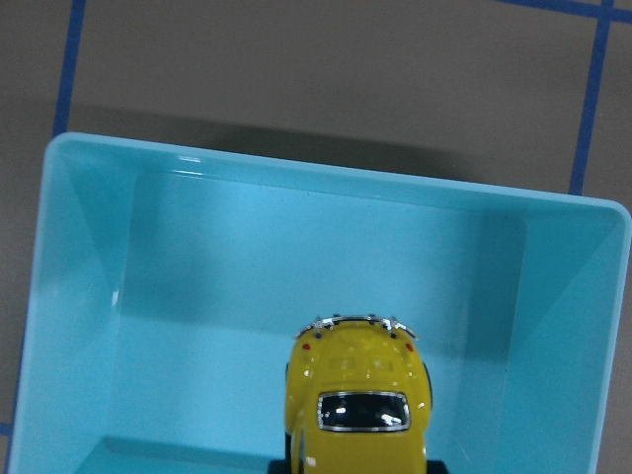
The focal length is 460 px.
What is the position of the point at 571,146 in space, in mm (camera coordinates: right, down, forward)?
(189, -66, 338)

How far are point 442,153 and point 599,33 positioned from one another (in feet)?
0.48

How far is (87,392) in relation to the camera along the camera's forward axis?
1.027ft

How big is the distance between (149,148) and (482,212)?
0.761 feet

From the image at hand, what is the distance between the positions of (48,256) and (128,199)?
9.0cm

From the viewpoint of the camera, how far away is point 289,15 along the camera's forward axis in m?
0.33

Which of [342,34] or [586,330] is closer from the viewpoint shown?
[586,330]

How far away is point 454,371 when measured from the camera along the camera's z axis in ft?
1.12

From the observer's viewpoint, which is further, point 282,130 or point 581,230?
point 282,130

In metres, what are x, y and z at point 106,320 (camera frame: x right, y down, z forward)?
(-0.150, 0.061, 0.324)

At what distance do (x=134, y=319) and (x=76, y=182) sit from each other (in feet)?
0.39

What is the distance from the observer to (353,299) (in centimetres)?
33.8

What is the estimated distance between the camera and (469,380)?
0.34 m

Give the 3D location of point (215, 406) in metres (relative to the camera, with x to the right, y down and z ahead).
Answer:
(-0.075, 0.128, 0.342)

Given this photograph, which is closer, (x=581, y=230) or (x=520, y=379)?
(x=581, y=230)

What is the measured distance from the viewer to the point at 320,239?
0.34m

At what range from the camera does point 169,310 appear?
0.34 metres

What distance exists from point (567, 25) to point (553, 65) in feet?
0.10

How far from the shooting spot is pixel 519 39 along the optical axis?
334 mm

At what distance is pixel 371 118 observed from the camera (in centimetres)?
33.4

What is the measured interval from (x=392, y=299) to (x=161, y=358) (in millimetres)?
178
